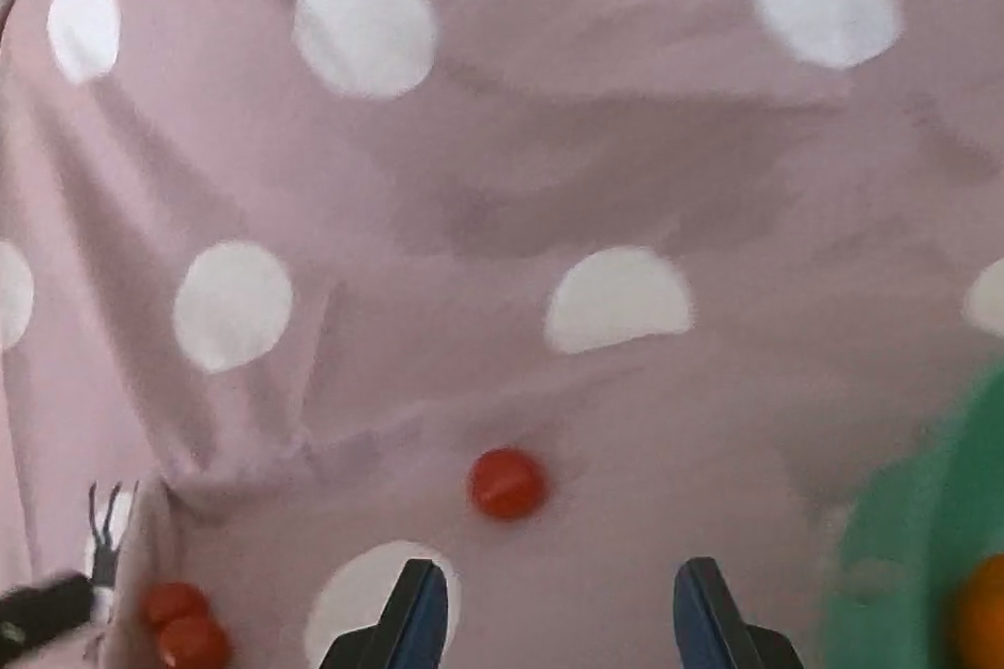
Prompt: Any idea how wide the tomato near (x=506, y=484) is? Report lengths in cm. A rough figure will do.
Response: 3

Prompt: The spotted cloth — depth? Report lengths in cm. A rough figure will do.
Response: 26

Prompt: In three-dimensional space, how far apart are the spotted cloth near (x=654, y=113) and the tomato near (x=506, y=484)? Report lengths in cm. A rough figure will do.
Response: 17

